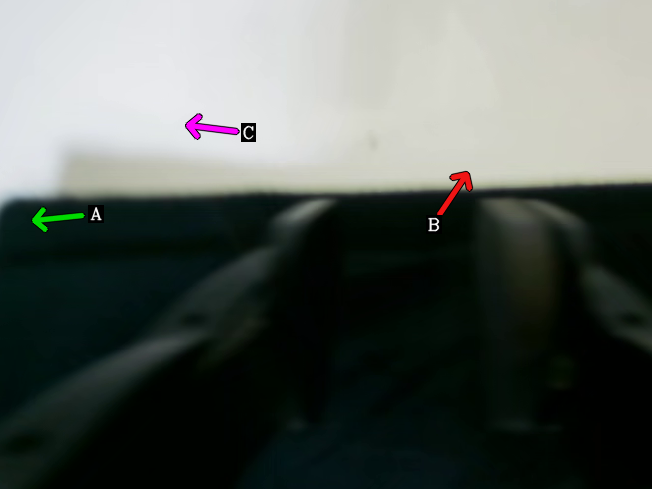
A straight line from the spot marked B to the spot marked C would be 8.9 cm long.
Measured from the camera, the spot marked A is 16.5 cm away.
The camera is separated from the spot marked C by 18.1 cm.
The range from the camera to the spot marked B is 15.6 cm.
